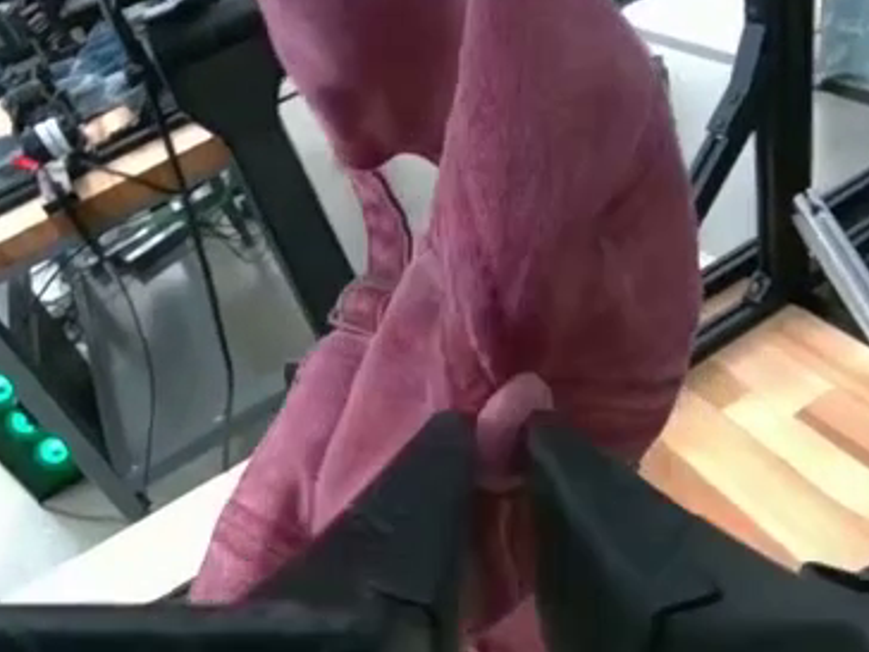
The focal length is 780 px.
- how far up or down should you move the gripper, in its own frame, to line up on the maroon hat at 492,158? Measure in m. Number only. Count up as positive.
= 0.040
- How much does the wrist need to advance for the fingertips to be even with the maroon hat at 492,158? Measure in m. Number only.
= 0.017
